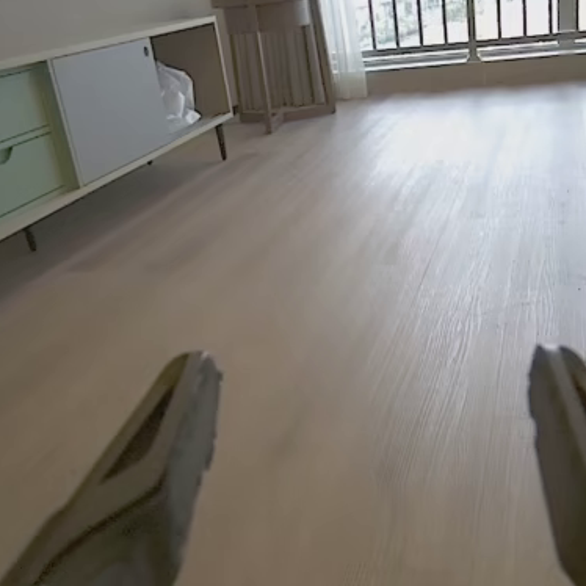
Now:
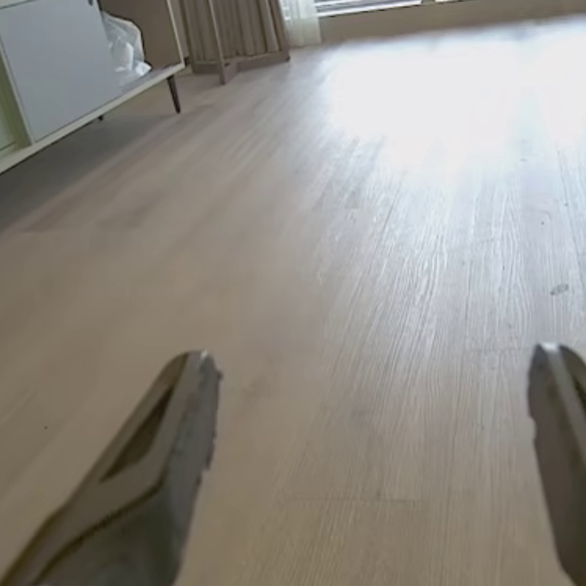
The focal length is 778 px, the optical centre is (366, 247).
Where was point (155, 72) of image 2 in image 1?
[205, 121]
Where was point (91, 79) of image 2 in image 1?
[142, 126]
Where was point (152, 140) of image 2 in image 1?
[198, 186]
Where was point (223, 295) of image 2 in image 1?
[255, 348]
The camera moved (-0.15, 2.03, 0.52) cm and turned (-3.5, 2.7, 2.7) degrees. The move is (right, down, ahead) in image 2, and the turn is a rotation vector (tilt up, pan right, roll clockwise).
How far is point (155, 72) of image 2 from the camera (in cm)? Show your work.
In image 1: (205, 121)
Lens distortion: small
Without the rotation = (205, 121) rotated by (3.5, -2.7, -2.7) degrees = (157, 79)
Parallax in y = 79 - 72 = 7 px, too small to triangulate
Depth ~ 245.4 cm
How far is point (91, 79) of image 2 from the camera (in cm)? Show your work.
In image 1: (142, 126)
Lens distortion: small
Without the rotation = (142, 126) rotated by (3.5, -2.7, -2.7) degrees = (92, 86)
Parallax in y = 86 - 79 = 7 px, too small to triangulate
Depth ~ 206.0 cm
